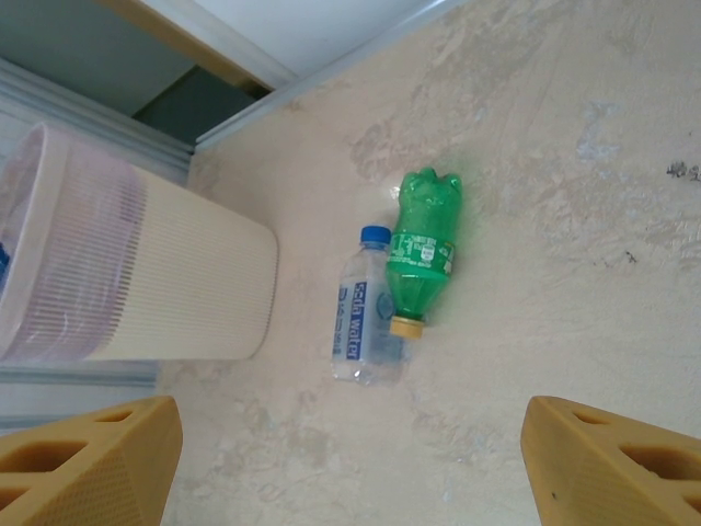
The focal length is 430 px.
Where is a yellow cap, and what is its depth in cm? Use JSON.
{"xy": [405, 328], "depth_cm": 39.8}
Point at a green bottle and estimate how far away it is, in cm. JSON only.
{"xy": [422, 251], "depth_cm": 38.9}
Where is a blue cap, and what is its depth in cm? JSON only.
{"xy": [370, 235], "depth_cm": 45.3}
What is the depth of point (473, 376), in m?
0.387
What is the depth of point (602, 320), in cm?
32.9
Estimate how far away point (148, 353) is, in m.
0.486
